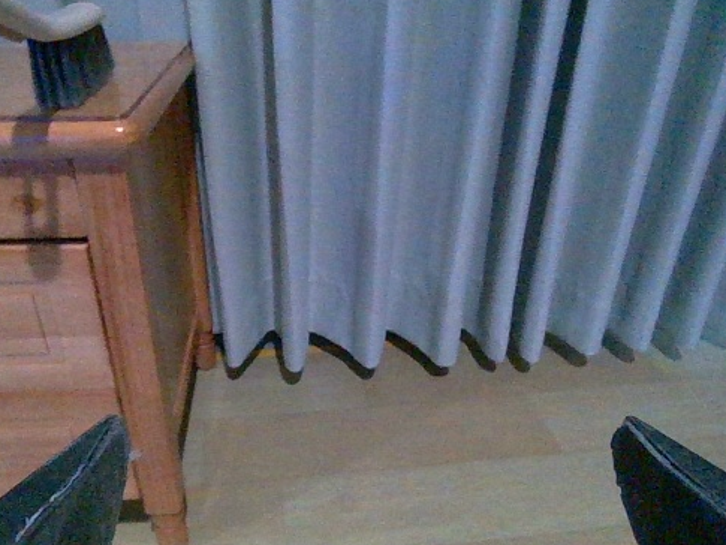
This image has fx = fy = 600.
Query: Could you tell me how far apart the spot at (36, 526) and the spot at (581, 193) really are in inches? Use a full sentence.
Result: The 3D distance between the spot at (36, 526) and the spot at (581, 193) comes to 35.9 in.
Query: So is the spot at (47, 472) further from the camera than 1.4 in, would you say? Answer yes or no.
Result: yes
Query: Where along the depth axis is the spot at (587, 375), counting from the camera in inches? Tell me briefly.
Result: The camera depth at the spot at (587, 375) is 41.0 in.
